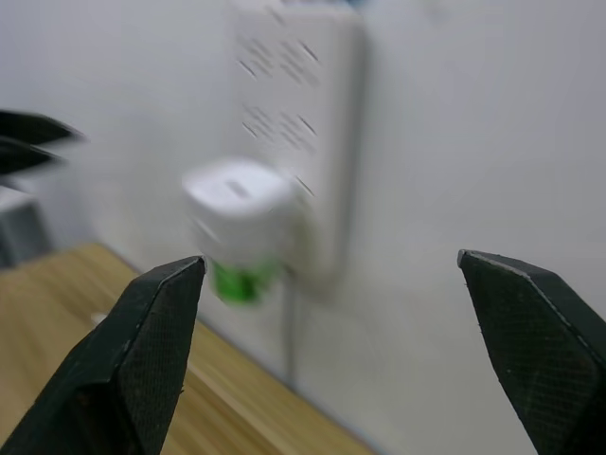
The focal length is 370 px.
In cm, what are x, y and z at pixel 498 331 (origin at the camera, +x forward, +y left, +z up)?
(8.6, -4.6, -2.5)

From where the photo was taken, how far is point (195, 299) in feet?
0.316

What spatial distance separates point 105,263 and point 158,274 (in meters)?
0.574

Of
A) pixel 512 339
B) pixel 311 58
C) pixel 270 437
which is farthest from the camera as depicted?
pixel 270 437

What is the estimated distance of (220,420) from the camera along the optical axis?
0.345 metres

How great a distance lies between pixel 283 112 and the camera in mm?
199

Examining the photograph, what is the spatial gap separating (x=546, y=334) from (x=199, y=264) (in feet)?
0.267

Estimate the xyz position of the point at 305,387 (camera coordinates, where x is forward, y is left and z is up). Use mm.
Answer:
(365, -1, -160)

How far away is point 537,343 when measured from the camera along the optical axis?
2.80 inches

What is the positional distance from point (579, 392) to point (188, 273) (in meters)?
0.081

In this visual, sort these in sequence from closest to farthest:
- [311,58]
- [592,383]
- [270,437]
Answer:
[592,383], [311,58], [270,437]

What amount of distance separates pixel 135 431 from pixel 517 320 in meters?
0.077

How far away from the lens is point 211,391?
1.213 ft

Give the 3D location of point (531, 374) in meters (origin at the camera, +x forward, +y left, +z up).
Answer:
(0.073, -0.046, -0.030)

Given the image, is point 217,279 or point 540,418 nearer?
point 540,418

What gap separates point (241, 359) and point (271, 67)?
31.1 cm

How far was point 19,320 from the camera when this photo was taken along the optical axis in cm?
47.2

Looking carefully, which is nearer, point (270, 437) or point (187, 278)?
point (187, 278)

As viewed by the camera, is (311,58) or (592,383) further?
(311,58)

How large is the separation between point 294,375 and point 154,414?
0.328m

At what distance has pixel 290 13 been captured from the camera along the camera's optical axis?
17.3 cm

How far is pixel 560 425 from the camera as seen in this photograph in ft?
0.215

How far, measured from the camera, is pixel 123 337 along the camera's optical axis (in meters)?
0.063
